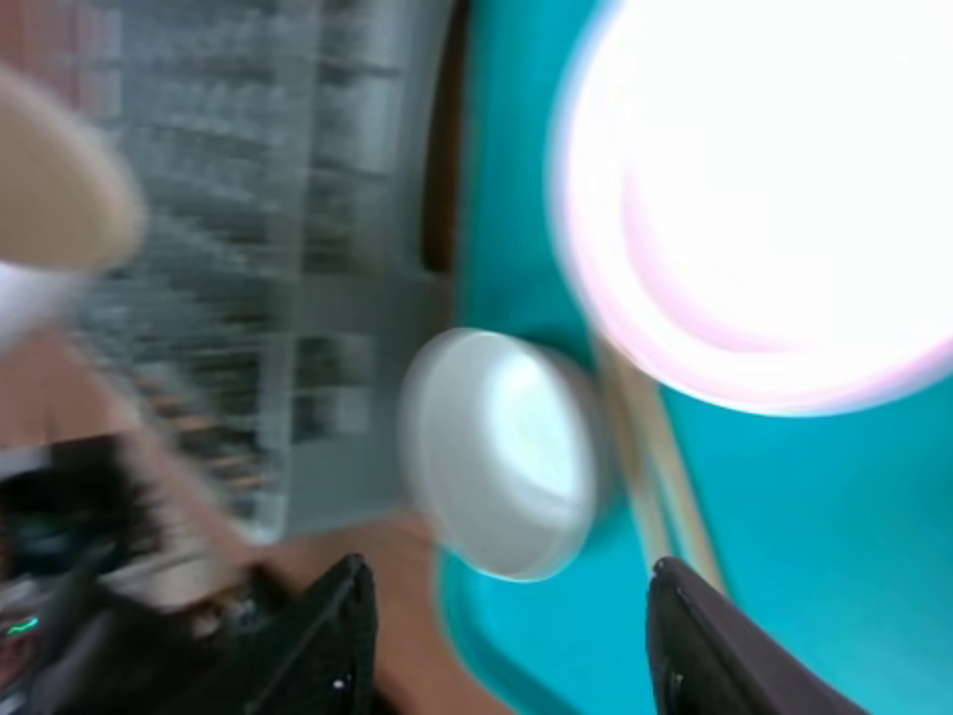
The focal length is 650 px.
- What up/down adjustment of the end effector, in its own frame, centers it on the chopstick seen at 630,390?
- It's 7 cm down in the gripper's frame.
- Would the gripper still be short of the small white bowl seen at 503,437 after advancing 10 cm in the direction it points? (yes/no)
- yes
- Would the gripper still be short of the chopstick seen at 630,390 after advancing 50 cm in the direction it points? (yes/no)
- no
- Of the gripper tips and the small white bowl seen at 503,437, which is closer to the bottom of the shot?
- The gripper tips are closer to the bottom edge than the small white bowl seen at 503,437.
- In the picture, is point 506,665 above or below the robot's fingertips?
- In the picture, point 506,665 is below the robot's fingertips.
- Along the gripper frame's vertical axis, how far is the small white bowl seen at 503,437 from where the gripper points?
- Shift 12 cm down.
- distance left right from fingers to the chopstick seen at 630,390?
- Should be 6 cm to the right.
